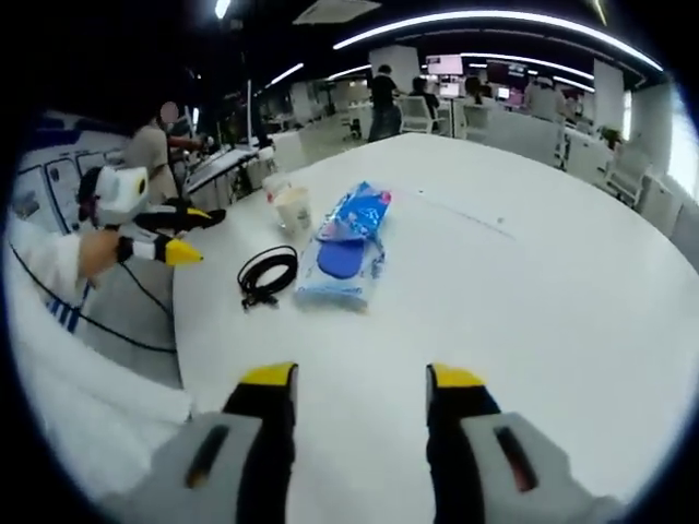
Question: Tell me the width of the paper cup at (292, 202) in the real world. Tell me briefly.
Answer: About 0.060 meters, judging by the image.

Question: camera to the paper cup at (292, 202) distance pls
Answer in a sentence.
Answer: I'd say 0.388 meters.

